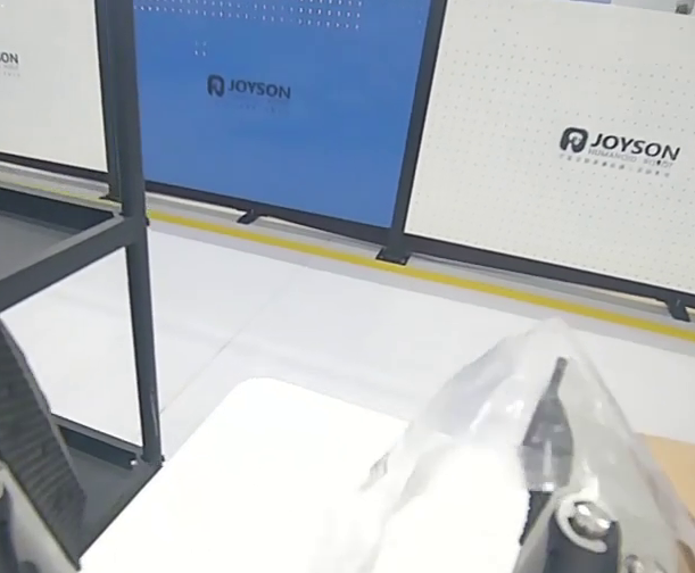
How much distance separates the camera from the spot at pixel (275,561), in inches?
Around 13.2 in

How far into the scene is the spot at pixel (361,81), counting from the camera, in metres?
Around 2.291 m

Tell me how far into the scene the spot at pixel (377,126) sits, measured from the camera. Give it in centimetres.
Around 235.2 cm

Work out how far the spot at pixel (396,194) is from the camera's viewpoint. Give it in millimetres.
Around 2452 mm

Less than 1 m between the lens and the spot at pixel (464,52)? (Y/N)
N

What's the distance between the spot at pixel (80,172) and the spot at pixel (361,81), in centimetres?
Around 153.9 cm

